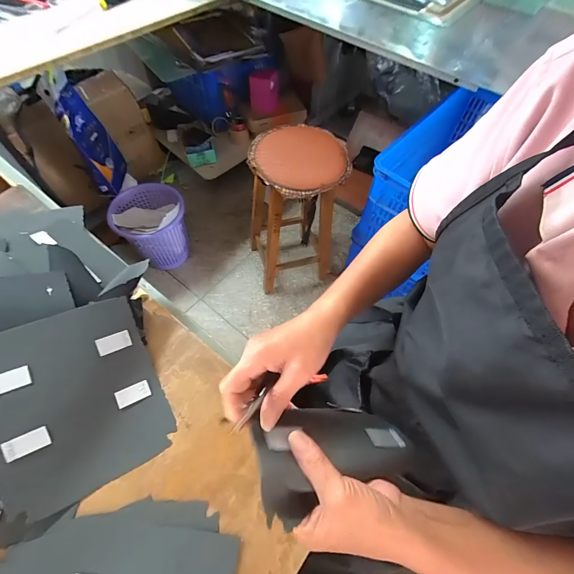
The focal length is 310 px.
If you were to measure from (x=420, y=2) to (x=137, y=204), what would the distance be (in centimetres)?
126.2

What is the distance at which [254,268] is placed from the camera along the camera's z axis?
1.481m

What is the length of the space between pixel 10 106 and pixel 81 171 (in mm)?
396

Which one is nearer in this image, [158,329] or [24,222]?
[158,329]

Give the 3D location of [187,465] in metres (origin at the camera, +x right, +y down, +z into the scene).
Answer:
(-0.114, 0.205, 0.356)

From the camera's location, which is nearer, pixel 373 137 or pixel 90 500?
pixel 90 500

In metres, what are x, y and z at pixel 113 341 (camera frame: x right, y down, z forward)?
(-0.213, 0.067, 0.383)

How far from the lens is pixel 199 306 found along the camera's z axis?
1382mm

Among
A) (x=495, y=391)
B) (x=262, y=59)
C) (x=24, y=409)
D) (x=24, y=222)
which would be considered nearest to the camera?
(x=495, y=391)

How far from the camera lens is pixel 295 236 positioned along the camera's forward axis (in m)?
1.561

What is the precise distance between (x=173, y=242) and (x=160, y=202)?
25.2 cm

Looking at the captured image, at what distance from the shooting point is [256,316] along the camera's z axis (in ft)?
4.411

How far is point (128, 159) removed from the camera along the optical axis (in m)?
1.772

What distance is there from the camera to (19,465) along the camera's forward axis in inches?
12.56

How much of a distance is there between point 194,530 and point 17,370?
0.833ft

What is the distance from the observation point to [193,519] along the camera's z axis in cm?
32.9

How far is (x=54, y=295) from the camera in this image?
38.8 cm

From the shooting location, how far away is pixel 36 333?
0.351 metres

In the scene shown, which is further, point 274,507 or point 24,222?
point 24,222

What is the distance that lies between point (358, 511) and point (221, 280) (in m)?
1.287

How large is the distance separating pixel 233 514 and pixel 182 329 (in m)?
0.233

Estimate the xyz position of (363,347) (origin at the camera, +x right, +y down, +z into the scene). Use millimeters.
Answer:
(99, 78, 403)

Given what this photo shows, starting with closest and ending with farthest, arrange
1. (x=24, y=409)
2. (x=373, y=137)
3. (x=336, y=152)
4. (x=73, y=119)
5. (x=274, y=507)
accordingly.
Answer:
(x=274, y=507) < (x=24, y=409) < (x=336, y=152) < (x=73, y=119) < (x=373, y=137)
